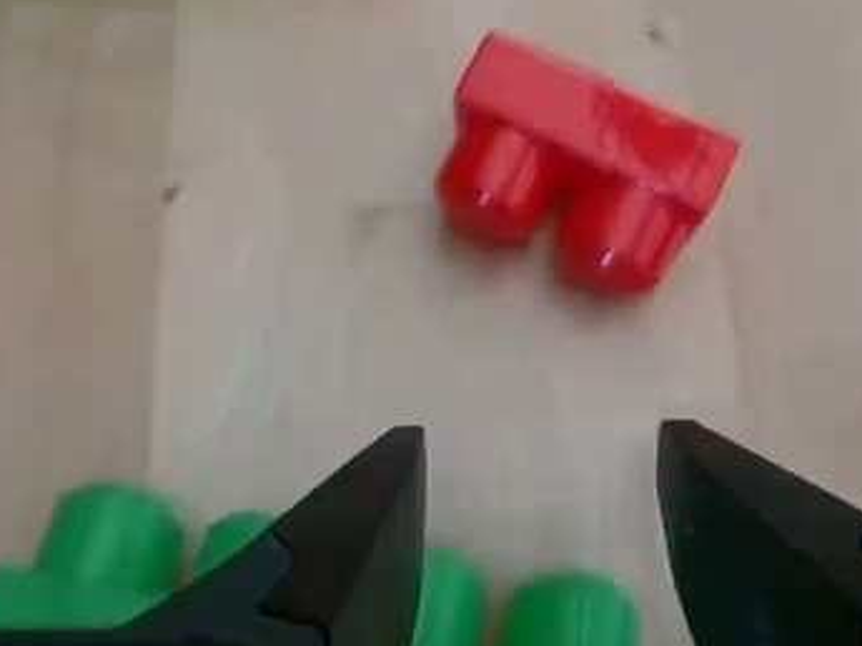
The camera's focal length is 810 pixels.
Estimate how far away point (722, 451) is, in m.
0.09
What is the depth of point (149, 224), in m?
0.20
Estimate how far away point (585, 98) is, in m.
0.18
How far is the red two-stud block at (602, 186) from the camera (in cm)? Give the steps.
Physical size ≈ 5.9 cm
Edges: (459, 120), (693, 229)
Size in the image = sqrt((693 - 459)^2 + (229 - 120)^2) = 258 px
Depth = focal length * physical size / size in the image = 810 * 5.9 / 258 = 18.5 cm
